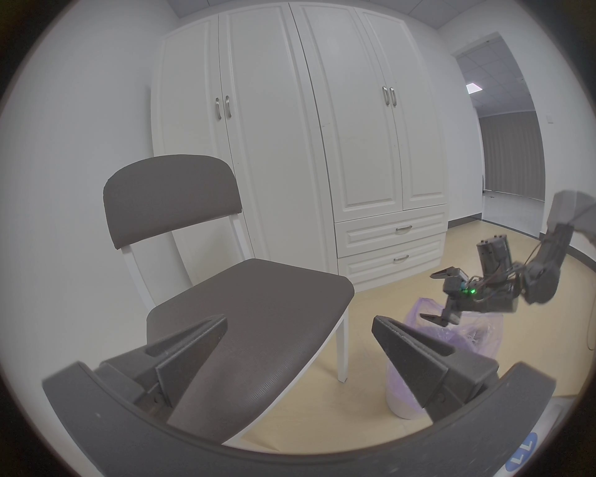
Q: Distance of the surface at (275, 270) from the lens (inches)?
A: 16.5in
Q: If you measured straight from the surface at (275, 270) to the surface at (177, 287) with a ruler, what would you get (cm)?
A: 88.8cm
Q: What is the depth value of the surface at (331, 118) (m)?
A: 0.600m
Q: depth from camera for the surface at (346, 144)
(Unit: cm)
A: 64.2cm
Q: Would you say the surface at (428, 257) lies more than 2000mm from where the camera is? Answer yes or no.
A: No
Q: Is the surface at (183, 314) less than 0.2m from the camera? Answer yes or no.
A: No
